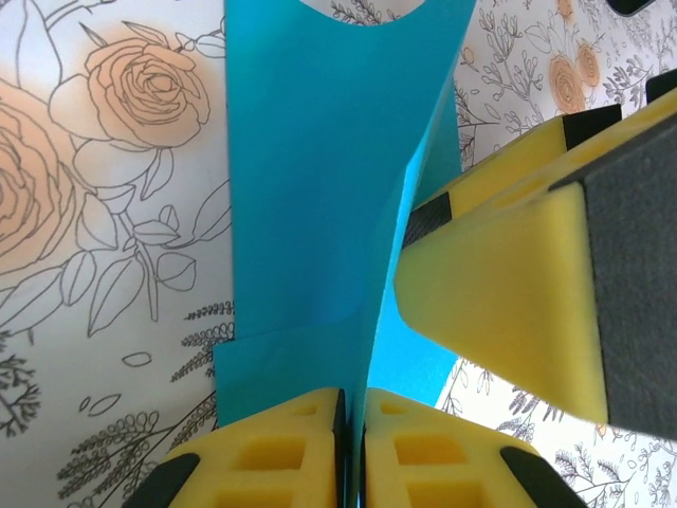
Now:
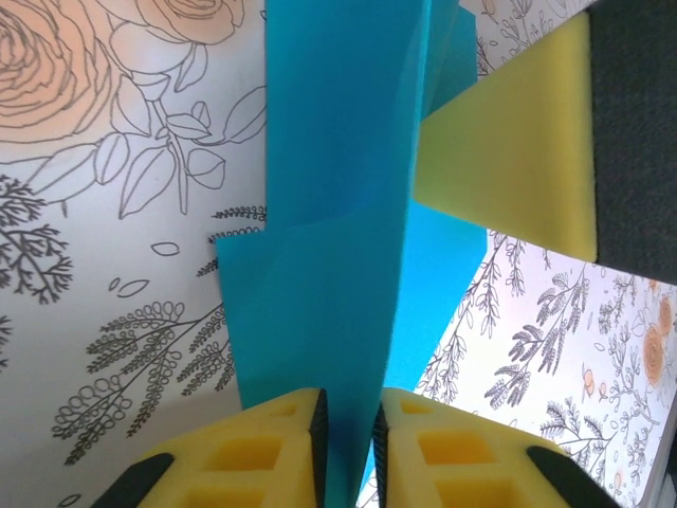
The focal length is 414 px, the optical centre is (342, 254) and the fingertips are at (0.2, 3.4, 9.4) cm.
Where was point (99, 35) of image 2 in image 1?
[62, 158]
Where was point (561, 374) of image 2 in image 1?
[568, 419]
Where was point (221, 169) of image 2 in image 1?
[192, 270]
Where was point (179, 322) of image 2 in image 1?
[153, 431]
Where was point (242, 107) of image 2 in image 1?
[211, 204]
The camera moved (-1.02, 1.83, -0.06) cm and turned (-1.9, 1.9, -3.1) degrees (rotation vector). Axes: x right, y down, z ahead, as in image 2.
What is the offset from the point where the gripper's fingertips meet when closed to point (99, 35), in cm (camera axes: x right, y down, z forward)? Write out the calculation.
In image 1: (62, 158)
Lens distortion: small
Corrected for the turn = (62, 158) rotated by (1.9, -1.9, 3.1) degrees = (45, 125)
Disparity in y = 125 - 35 = 90 px
Pixels from centre = 125 - 254 = -129 px
Depth = (focal length * move down - pixels from centre * move ahead) / disparity = (414 * 1.83 - (-129) * (-0.06)) / 90 = (757.62 - 7.74) / 90 = 749.88 / 90 = 8.3 cm
Right of the camera = (x - centre x) * depth / focal length = (99 - 342) * 8.3 / 414 = -4.9 cm
Down from the camera = (y - centre y) * depth / focal length = (35 - 254) * 8.3 / 414 = -4.4 cm
From the fingertips = (right, down, depth) - fingertips = (-4.9, -4.4, 8.3) - (0.2, 3.4, 9.4) = (-5.1, -7.8, -1.1) cm
Would the fingertips close on that exact spot? no
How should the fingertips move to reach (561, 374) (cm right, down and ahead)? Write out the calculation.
In image 1: (568, 419)
Lens distortion: small
Corrected for the turn = (568, 419) rotated by (1.9, -1.9, 3.1) degrees = (539, 412)
Disparity in y = 412 - 374 = 38 px
Pixels from centre = 412 - 254 = 158 px
Depth = (focal length * move down - pixels from centre * move ahead) / disparity = (414 * 1.83 - 158 * (-0.06)) / 38 = (757.62 - (-9.48)) / 38 = 767.1 / 38 = 20.2 cm
Right of the camera = (x - centre x) * depth / focal length = (561 - 342) * 20.2 / 414 = 10.7 cm
Down from the camera = (y - centre y) * depth / focal length = (374 - 254) * 20.2 / 414 = 5.9 cm
From the fingertips = (right, down, depth) - fingertips = (10.7, 5.9, 20.2) - (0.2, 3.4, 9.4) = (10.5, 2.5, 10.8) cm
Would the fingertips close on that exact spot? no
